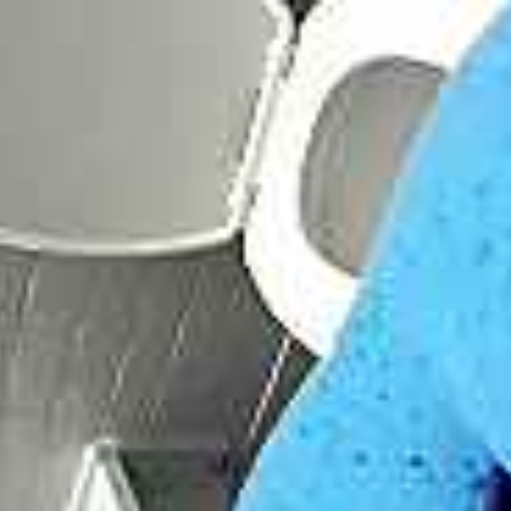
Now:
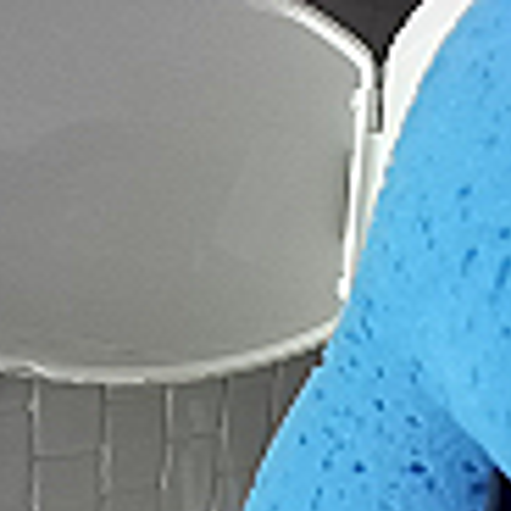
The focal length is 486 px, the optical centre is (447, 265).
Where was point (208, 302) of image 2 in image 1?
[106, 191]
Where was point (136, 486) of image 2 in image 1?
out of view
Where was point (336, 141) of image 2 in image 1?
[247, 80]
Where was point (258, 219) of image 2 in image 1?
[164, 129]
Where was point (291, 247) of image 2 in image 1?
[191, 159]
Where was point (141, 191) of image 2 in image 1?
[59, 80]
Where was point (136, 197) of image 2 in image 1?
[53, 83]
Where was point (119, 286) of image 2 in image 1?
[23, 158]
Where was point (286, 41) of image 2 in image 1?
out of view
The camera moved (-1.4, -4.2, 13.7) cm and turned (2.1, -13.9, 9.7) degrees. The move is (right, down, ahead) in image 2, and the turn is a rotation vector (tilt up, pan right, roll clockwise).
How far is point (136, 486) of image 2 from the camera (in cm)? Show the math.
Match in image 1: out of view, so can't triangulate
Depth by eye ≈ 71.3 cm
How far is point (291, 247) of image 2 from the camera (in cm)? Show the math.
Match in image 1: (191, 159)
Lens distortion: small
With the camera's turn undone = (191, 159) rotated by (-2.1, 13.9, -9.7) degrees = (316, 217)
Disparity in y = 217 - 247 = -30 px
Pixels from centre = 217 - 265 = -48 px
Depth = (focal length * move down - pixels from centre * move ahead) / disparity = (486 * (-4.2) - (-48) * 13.7) / (-30) = (-2041.2 - (-657.6)) / (-30) = -1383.6 / (-30) = 46.1 cm
